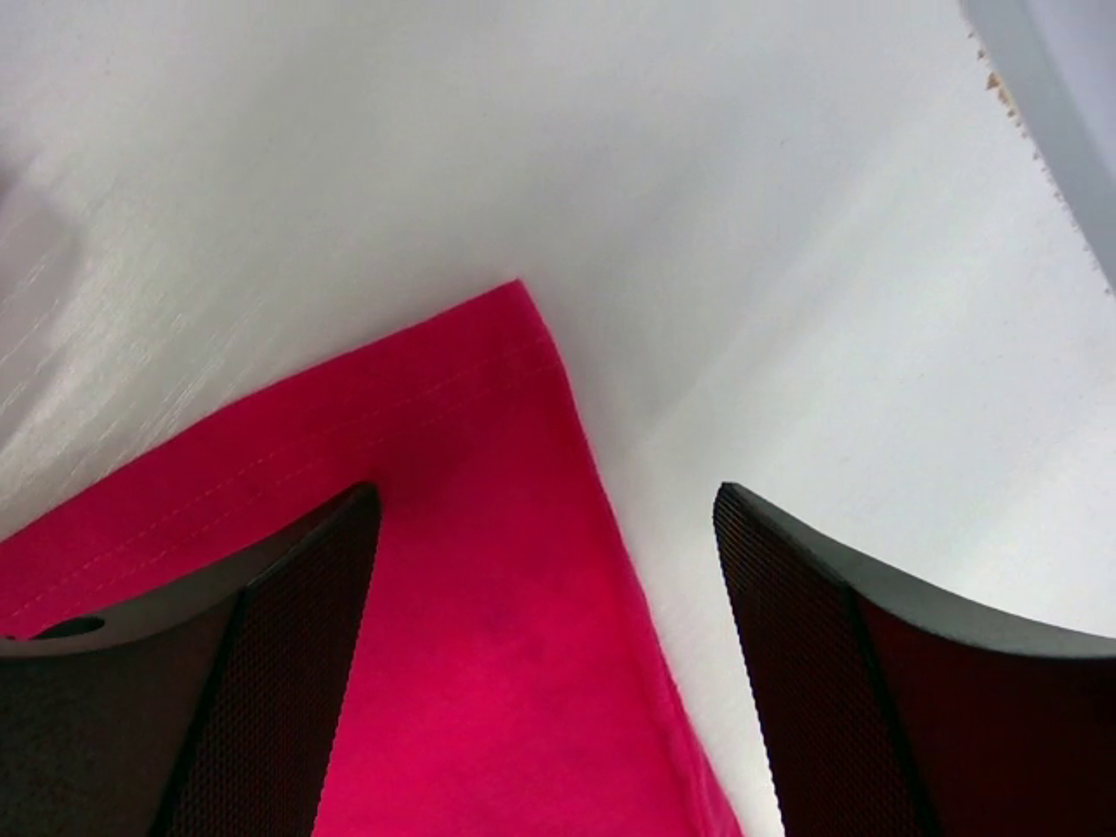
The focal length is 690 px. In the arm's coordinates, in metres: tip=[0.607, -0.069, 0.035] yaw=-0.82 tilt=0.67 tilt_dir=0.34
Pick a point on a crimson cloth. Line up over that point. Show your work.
Crimson cloth: pixel (513, 707)
Spot straight below the gripper: (528, 485)
Offset right in the picture ≈ -0.004 m
Offset up in the picture ≈ -0.062 m
Picture right, in the arm's axes = (cos(yaw), sin(yaw)) = (cos(-0.82), sin(-0.82)) = (0.682, -0.731)
Picture up, in the arm's axes = (-sin(yaw), cos(yaw)) = (0.731, 0.682)
Move = offset right · picture right + offset up · picture up = -0.004 · (0.682, -0.731) + (-0.062) · (0.731, 0.682) = (-0.048, -0.039) m
New position = tip + move = (0.607, -0.069) + (-0.048, -0.039) = (0.559, -0.108) m
Length of the move = √((-0.048)² + (-0.039)²) = 0.062 m
Lined up before the move (within 0.02 m)? 0.062 ≥ 0.02, so no
